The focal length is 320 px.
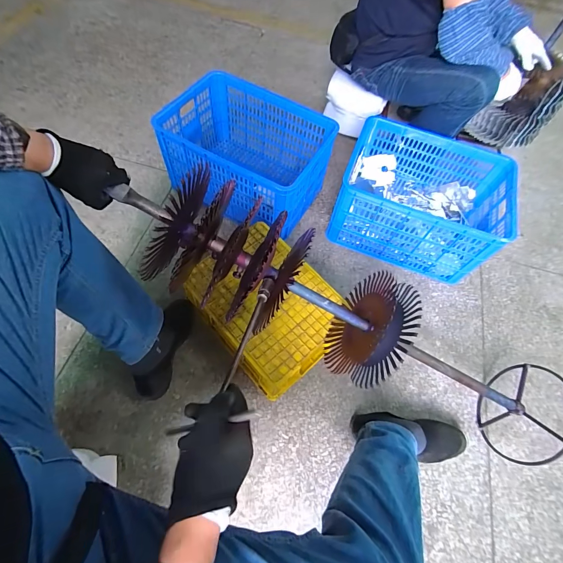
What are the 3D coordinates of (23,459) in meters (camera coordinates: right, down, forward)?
(-0.272, 0.188, 0.334)

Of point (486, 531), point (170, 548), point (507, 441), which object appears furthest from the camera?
point (507, 441)

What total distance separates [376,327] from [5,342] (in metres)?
0.607

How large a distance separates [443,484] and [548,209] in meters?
0.940

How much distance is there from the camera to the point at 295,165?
1110 millimetres

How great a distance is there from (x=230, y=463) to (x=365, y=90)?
1.080 meters

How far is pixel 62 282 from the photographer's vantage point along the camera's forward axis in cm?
52.5

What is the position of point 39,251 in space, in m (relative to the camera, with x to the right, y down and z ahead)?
(-0.350, -0.044, 0.460)

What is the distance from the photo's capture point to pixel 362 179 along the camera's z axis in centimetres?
101.5

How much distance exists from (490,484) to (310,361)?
48.8cm

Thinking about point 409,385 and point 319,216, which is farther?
point 319,216

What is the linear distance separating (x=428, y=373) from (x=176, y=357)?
668 mm

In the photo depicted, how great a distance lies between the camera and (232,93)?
38.92 inches

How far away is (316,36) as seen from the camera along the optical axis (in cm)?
133.1

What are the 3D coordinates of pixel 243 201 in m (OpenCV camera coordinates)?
(-0.109, -0.231, 0.920)

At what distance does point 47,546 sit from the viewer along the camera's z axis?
31.0 cm

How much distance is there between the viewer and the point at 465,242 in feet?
2.646

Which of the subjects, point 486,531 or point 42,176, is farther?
point 486,531

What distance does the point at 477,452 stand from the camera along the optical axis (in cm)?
75.9

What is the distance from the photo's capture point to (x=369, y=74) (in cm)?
94.7

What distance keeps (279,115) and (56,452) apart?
0.989 meters

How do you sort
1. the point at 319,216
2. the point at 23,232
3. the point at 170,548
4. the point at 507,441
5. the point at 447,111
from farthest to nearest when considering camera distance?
the point at 319,216 → the point at 447,111 → the point at 507,441 → the point at 23,232 → the point at 170,548

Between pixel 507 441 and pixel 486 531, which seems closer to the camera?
pixel 486 531
